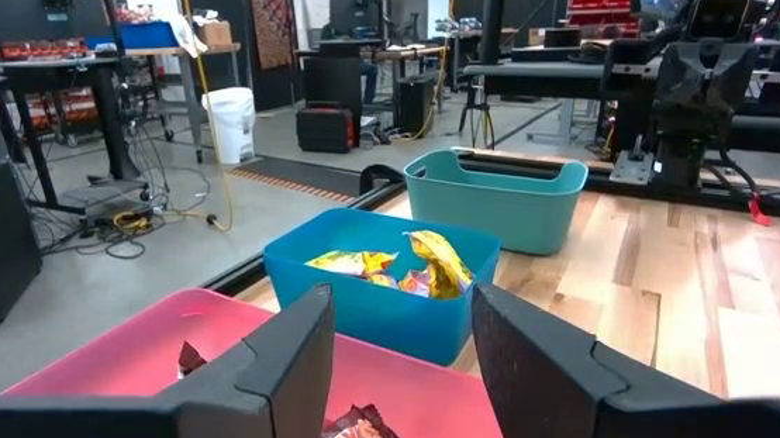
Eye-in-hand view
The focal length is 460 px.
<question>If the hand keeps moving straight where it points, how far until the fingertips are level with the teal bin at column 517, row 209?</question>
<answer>36.5 centimeters</answer>
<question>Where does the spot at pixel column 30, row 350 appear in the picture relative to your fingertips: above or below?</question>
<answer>below</answer>
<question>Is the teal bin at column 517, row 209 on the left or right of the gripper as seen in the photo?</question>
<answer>right</answer>
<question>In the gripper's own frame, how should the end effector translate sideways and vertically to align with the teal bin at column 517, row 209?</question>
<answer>right: 15.3 centimeters; down: 9.7 centimeters</answer>
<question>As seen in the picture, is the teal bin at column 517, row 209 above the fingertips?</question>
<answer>yes</answer>
